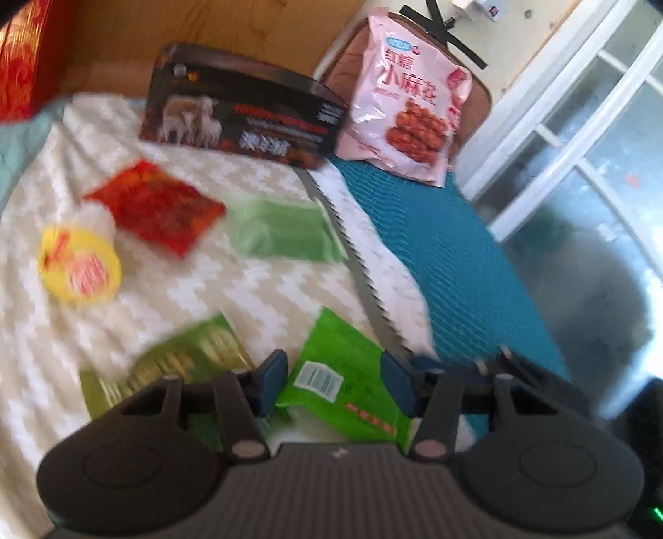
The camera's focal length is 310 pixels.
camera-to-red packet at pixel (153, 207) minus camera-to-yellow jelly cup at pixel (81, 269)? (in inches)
2.3 in

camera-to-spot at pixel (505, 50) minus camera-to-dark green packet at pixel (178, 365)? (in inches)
11.2 in

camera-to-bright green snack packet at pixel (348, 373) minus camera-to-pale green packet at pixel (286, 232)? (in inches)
-1.9 in

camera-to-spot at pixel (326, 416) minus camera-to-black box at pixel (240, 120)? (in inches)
-4.2 in

